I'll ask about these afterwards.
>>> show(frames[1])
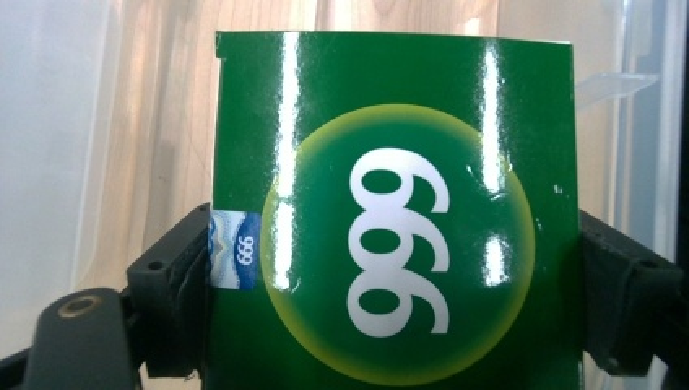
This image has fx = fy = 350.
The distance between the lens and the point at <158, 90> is 19.1 cm.
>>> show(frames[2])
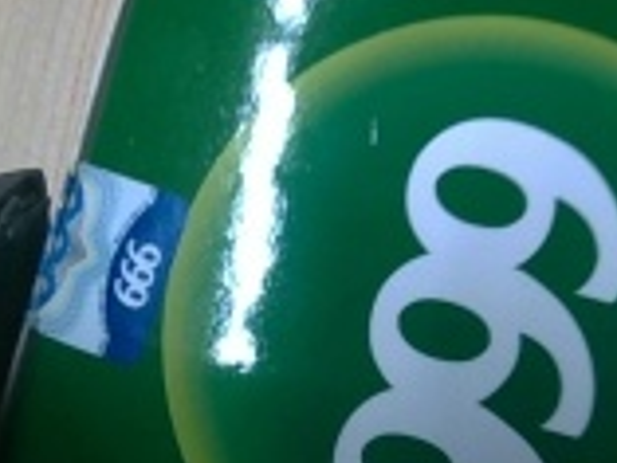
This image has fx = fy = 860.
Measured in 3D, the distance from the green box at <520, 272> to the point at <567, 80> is 1.7 cm.
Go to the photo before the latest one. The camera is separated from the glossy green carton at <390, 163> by 6.6 cm.
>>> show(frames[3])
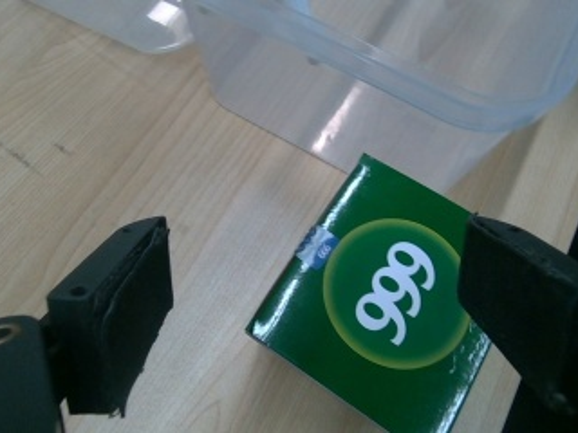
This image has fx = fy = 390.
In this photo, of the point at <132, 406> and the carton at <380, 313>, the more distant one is the point at <132, 406>.
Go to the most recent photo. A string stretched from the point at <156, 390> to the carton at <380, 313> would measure 13.2 cm.
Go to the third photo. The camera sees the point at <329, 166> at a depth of 24.9 cm.
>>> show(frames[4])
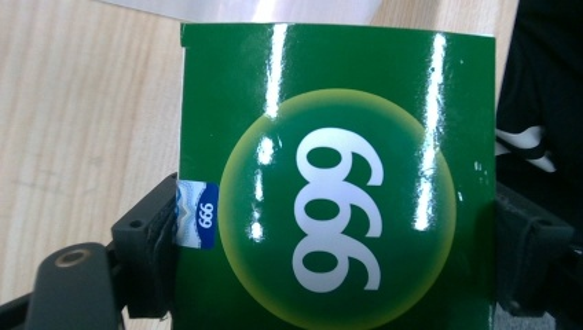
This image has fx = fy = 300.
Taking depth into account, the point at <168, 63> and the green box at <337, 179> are 13.4 cm apart.
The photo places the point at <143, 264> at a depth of 6.1 cm.
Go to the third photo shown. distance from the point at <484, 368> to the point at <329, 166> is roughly 14.2 cm
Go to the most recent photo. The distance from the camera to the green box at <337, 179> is 6.2 cm.
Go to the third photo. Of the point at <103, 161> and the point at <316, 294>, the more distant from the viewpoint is the point at <103, 161>.
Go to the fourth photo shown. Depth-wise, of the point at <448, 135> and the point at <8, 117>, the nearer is the point at <448, 135>.
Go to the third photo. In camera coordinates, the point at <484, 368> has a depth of 20.8 cm.
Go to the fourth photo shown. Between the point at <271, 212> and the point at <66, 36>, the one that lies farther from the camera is the point at <66, 36>.
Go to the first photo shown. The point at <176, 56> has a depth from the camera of 19.1 cm.
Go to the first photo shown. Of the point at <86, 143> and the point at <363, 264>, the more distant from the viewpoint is the point at <86, 143>.
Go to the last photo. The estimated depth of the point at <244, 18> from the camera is 15.8 cm.
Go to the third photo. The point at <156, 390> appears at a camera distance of 20.3 cm.
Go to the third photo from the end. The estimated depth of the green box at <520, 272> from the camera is 7.2 cm.
